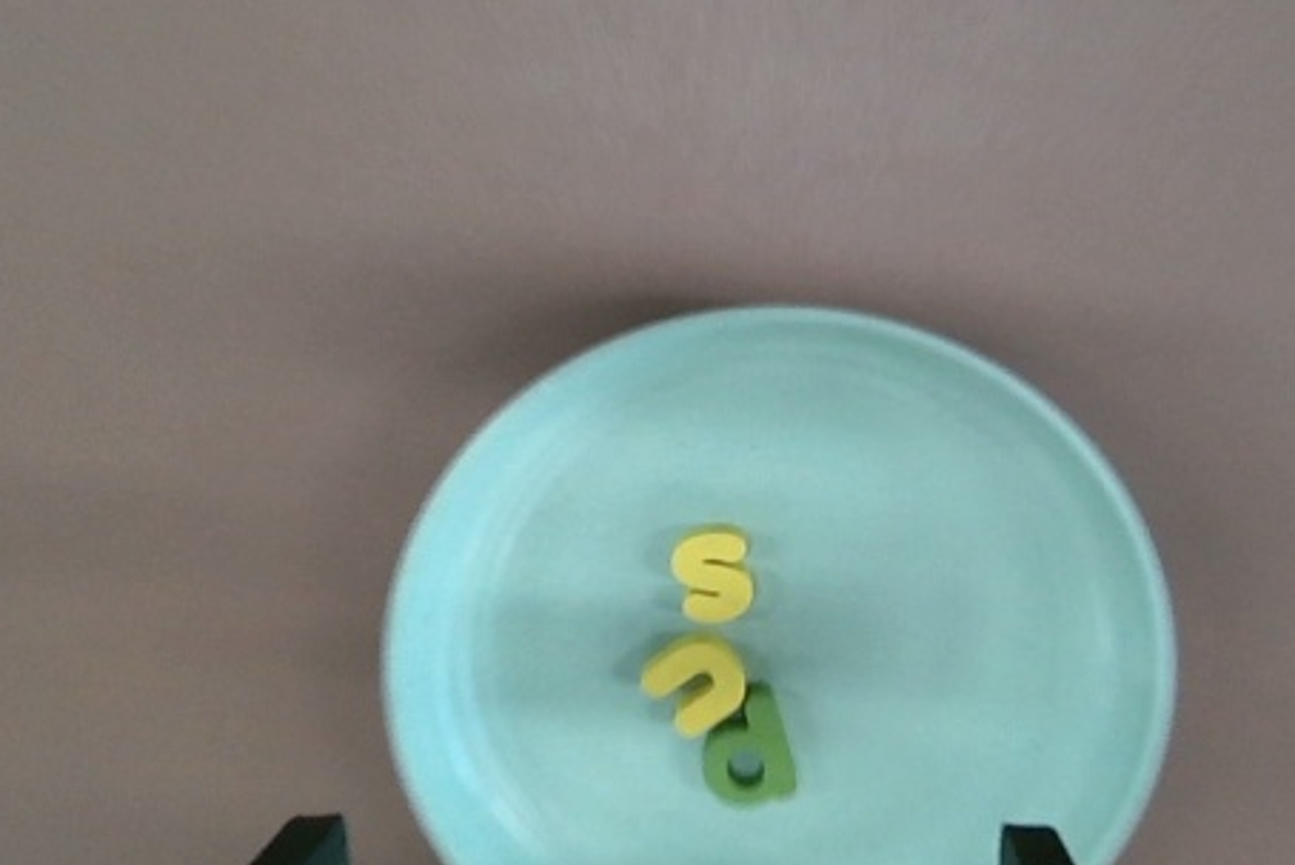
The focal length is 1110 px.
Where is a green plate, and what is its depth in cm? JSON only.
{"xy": [982, 589], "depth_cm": 29.1}
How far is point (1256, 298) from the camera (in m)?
0.276
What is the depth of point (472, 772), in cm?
29.6
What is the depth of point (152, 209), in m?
0.275
